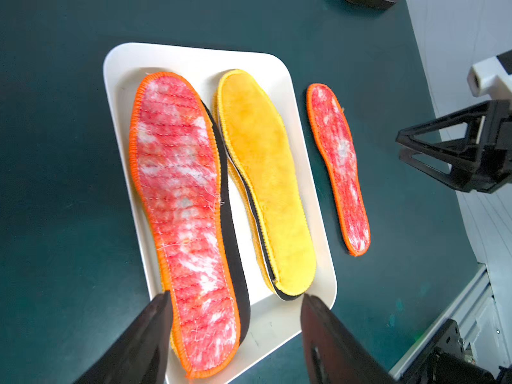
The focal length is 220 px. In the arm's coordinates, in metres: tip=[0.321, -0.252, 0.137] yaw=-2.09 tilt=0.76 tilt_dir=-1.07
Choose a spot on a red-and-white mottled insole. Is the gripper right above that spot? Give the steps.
Red-and-white mottled insole: pixel (180, 186)
Where the gripper would land: (190, 271)
Error right in the image ~ -0.010 m
Error up in the image ~ 0.064 m
Image right, in the arm's axes = (cos(yaw), sin(yaw)) = (cos(-2.09), sin(-2.09)) = (-0.496, -0.868)
Image up, in the arm's axes = (-sin(yaw), cos(yaw)) = (0.868, -0.496)
Move = error right * image right + error up * image up = -0.010 * (-0.496, -0.868) + 0.064 * (0.868, -0.496) = (0.061, -0.023) m
Target = tip + move = (0.321, -0.252) + (0.061, -0.023) = (0.382, -0.275) m
Length of the move = sqrt(0.061**2 + (-0.023)**2) = 0.065 m
Lined up (within 0.02 m)? 0.065 >= 0.02, so no
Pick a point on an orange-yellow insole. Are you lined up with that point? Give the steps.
Orange-yellow insole: pixel (263, 173)
Where the gripper would land: (190, 271)
Error right in the image ~ 0.073 m
Error up in the image ~ 0.083 m
Image right, in the arm's axes = (cos(yaw), sin(yaw)) = (cos(-2.09), sin(-2.09)) = (-0.496, -0.868)
Image up, in the arm's axes = (-sin(yaw), cos(yaw)) = (0.868, -0.496)
Move = error right * image right + error up * image up = 0.073 * (-0.496, -0.868) + 0.083 * (0.868, -0.496) = (0.036, -0.105) m
Target = tip + move = (0.321, -0.252) + (0.036, -0.105) = (0.357, -0.357) m
Length of the move = sqrt(0.036**2 + (-0.105)**2) = 0.111 m
Lined up (within 0.02 m)? 0.111 >= 0.02, so no
